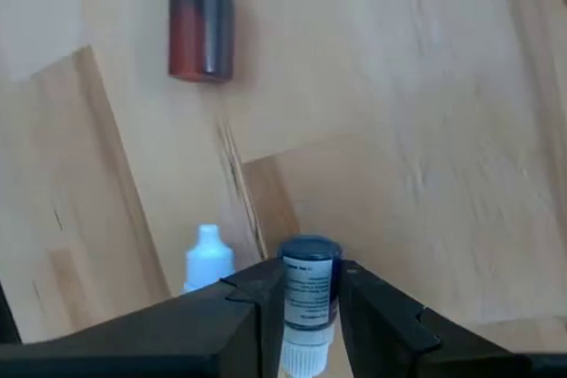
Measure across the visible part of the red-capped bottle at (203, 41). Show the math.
Actual size ~ 1.6 cm
Opposite edges: (170, 41), (233, 41)
Apparent size = 233 - 170 = 63 px
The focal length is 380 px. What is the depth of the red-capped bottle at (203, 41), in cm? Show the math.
Distance = focal length * actual size / apparent size = 380 * 1.6 / 63 = 9.7 cm
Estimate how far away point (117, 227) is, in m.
0.12
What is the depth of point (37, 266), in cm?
12.9
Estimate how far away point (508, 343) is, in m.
0.09
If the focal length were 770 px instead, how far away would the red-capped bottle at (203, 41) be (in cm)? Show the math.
Distance = focal length * actual size / apparent size = 770 * 1.6 / 63 = 19.6 cm
